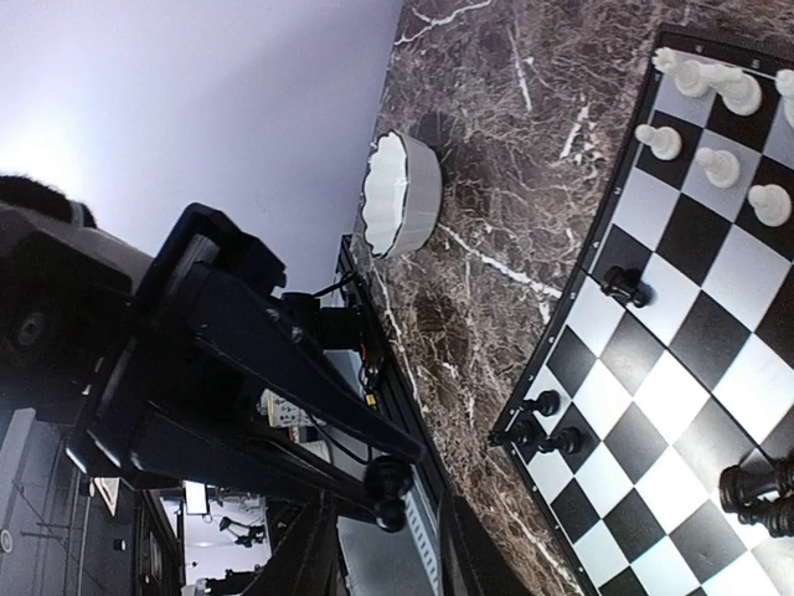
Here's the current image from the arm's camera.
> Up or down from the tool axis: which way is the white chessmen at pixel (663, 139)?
Move up.
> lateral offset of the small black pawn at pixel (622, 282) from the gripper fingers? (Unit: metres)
That's 0.12 metres right.
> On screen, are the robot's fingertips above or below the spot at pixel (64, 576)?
The robot's fingertips appear above the spot at pixel (64, 576) in the picture.
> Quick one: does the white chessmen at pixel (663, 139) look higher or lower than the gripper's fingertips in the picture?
The white chessmen at pixel (663, 139) is higher in the picture.
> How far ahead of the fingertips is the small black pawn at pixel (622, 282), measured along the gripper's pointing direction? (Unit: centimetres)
Approx. 11 centimetres.
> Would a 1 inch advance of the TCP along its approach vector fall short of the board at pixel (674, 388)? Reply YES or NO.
YES.
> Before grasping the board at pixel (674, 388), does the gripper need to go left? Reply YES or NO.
NO.
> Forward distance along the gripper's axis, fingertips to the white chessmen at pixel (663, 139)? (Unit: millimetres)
Roughly 108 millimetres ahead of the tips.
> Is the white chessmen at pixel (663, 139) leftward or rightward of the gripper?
That's right.
